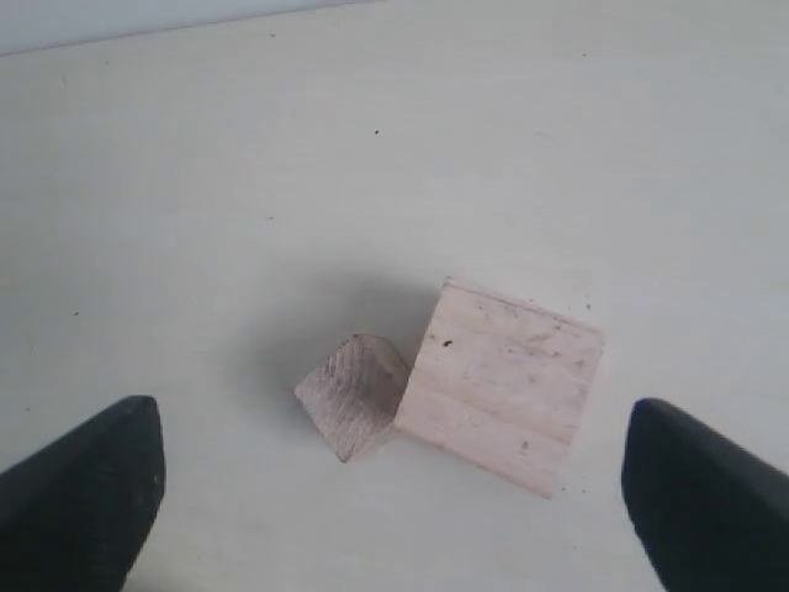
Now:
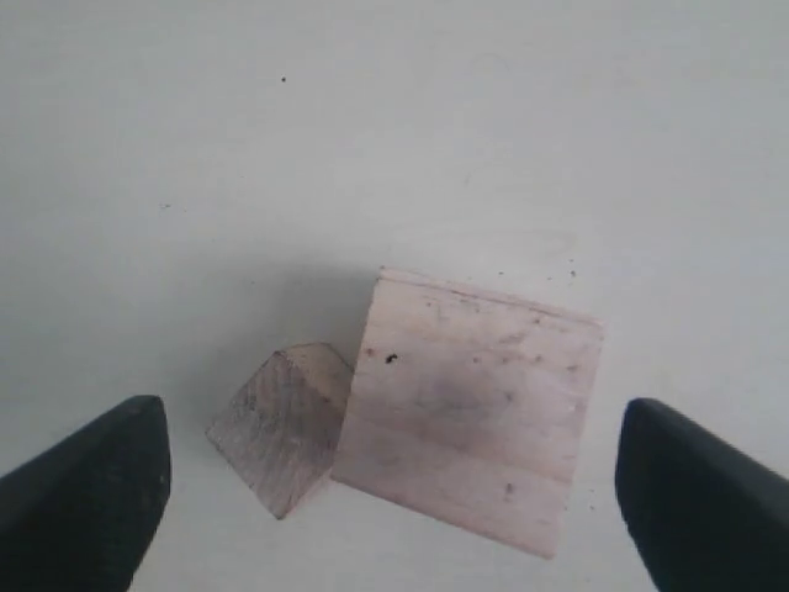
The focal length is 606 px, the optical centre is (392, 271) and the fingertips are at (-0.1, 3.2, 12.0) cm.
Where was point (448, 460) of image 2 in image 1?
[482, 421]
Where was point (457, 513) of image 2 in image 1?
[484, 460]
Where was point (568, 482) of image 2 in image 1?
[569, 444]
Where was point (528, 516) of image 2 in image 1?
[536, 466]
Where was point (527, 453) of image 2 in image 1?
[541, 421]
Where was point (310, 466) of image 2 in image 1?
[371, 424]
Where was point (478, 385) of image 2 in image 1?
[510, 369]
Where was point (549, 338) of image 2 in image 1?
[565, 340]
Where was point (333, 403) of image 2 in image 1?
[394, 379]
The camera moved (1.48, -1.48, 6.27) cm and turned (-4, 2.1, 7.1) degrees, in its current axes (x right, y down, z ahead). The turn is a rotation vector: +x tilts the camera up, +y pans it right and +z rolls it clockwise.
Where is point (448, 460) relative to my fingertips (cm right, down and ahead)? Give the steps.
In image 1: (482, 421)
Lens distortion: small
Corrected for the turn = (482, 421) rotated by (4, -2.1, -7.1) degrees = (473, 366)
Shift in y = 366 - 460 = -94 px
Pixels from centre = 366 - 271 = 95 px
Depth = (focal length · move down - pixels from centre · move ahead) / shift = (606 · (-1.48) - 95 · 6.27) / (-94) = (-896.88 - 595.65) / (-94) = -1492.53 / (-94) = 15.9 cm
Right of the camera = (x - centre x) · depth / focal length = (448 - 392) · 15.9 / 606 = 1.5 cm
Down from the camera = (y - centre y) · depth / focal length = (460 - 271) · 15.9 / 606 = 5.0 cm
From the fingertips = (right, down, depth) - fingertips = (1.5, 5.0, 15.9) - (-0.1, 3.2, 12.0) = (1.6, 1.8, 3.9) cm
Would closing now pinch that exact spot? no
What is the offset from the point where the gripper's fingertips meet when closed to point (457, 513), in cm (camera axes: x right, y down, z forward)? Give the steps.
In image 1: (484, 460)
Lens distortion: small
Corrected for the turn = (484, 460) rotated by (4, -2.1, -7.1) degrees = (479, 403)
Shift in y = 403 - 513 = -110 px
Pixels from centre = 403 - 271 = 132 px
Depth = (focal length · move down - pixels from centre · move ahead) / shift = (606 · (-1.48) - 132 · 6.27) / (-110) = (-896.88 - 827.64) / (-110) = -1724.52 / (-110) = 15.7 cm
Right of the camera = (x - centre x) · depth / focal length = (457 - 392) · 15.7 / 606 = 1.7 cm
Down from the camera = (y - centre y) · depth / focal length = (513 - 271) · 15.7 / 606 = 6.3 cm
From the fingertips = (right, down, depth) - fingertips = (1.7, 6.3, 15.7) - (-0.1, 3.2, 12.0) = (1.8, 3.1, 3.7) cm
Would closing now pinch that exact spot? no
